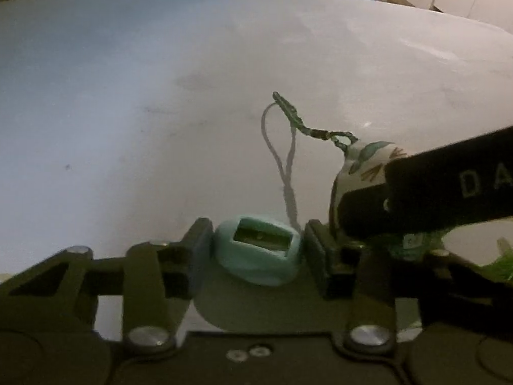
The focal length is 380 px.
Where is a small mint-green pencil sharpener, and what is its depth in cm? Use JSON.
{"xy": [259, 250], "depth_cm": 14.3}
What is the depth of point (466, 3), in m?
2.081
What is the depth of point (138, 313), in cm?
6.6
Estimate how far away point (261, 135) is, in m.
0.230
